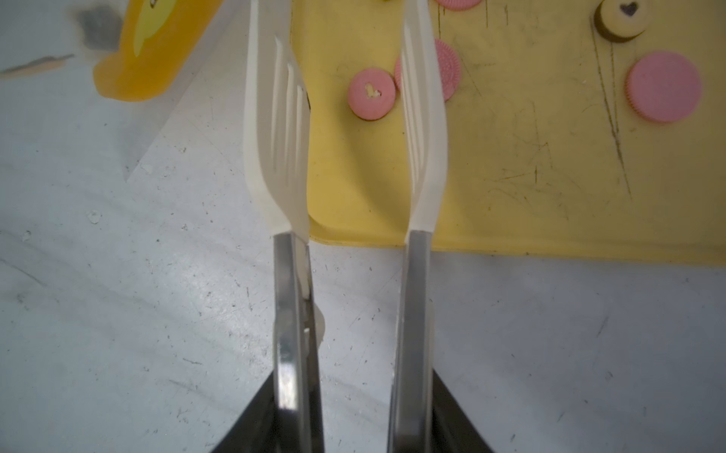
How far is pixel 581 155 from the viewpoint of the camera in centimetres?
16.5

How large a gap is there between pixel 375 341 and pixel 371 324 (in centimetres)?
1.0

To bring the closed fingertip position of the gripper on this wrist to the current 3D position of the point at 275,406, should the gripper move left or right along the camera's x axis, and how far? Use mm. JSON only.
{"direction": "left", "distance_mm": 21}

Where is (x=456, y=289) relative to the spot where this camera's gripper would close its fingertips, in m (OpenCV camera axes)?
(0.065, -0.014, 0.066)

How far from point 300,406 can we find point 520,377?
0.506ft

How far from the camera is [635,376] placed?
0.510ft

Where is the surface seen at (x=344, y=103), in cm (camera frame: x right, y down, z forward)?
(-0.6, -7.7, 17.0)

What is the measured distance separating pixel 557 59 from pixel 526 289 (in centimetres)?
14.5

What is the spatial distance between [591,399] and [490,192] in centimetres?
13.2

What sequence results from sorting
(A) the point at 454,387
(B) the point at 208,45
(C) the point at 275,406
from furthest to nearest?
1. (B) the point at 208,45
2. (A) the point at 454,387
3. (C) the point at 275,406

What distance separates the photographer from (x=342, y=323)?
161 mm

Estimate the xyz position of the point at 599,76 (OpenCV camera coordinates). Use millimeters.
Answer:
(164, -93, 168)

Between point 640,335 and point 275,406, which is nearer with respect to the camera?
point 275,406

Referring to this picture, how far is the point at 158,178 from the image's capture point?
0.171 m

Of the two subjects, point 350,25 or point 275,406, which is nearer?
point 275,406

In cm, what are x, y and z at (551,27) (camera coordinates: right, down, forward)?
(13.4, -12.6, 17.1)

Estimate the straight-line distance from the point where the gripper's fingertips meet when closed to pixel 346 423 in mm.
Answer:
87

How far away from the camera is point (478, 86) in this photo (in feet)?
0.554

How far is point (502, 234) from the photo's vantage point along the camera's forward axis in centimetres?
16.1

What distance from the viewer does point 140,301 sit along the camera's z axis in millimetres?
166

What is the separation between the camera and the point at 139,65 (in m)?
0.143

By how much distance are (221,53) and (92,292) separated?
173 mm

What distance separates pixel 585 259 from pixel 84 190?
1.086 feet

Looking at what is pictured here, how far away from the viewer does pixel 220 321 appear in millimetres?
164

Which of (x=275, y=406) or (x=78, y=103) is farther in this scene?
(x=78, y=103)

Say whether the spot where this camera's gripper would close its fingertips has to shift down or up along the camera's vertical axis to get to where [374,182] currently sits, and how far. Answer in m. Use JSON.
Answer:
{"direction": "up", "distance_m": 0.078}

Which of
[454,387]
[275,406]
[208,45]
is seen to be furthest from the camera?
[208,45]
